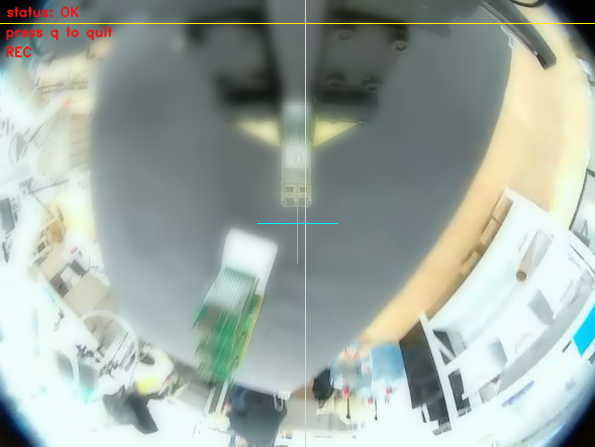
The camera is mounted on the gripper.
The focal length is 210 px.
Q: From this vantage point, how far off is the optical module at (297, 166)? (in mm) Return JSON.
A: {"value_mm": 117}
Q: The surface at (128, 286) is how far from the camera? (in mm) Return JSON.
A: {"value_mm": 427}
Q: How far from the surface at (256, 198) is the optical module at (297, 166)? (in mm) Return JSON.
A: {"value_mm": 176}
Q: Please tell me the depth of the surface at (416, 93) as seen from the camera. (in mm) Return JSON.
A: {"value_mm": 196}
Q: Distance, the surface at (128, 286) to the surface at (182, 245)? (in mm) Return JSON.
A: {"value_mm": 304}
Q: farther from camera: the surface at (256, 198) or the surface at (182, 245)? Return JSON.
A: {"value": "surface at (182, 245)"}
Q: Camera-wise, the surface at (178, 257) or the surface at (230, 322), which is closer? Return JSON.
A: {"value": "surface at (230, 322)"}
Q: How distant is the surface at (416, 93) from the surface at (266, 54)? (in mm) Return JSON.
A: {"value_mm": 235}
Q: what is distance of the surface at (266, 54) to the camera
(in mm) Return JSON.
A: {"value_mm": 55}
